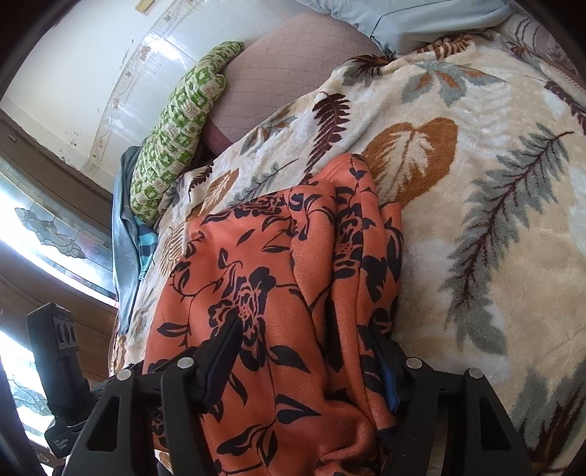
Along the camera's viewing axis, the spot at (242, 273) is 16.0 centimeters out.
Weighing the spot at (218, 75) against the spot at (104, 280) for camera distance, the nearer is the spot at (218, 75).
The spot at (185, 135) sits 46.3 centimeters from the camera.
Between the spot at (345, 133) and the spot at (286, 254), the greater distance from the camera belongs to the spot at (345, 133).
The range from the camera to the spot at (263, 101) is 43.6 centimeters.
